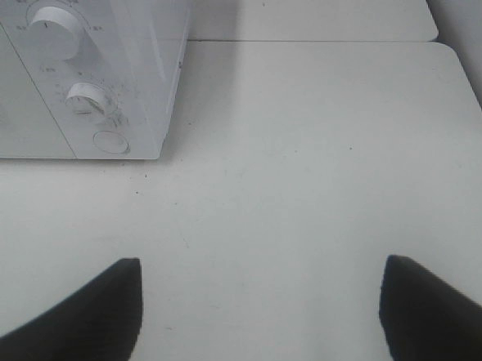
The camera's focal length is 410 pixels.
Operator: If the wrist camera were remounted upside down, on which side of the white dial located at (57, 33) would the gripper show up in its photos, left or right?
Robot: left
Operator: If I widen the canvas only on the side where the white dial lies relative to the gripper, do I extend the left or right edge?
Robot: left
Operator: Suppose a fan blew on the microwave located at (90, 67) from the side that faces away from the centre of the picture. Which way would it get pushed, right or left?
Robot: right
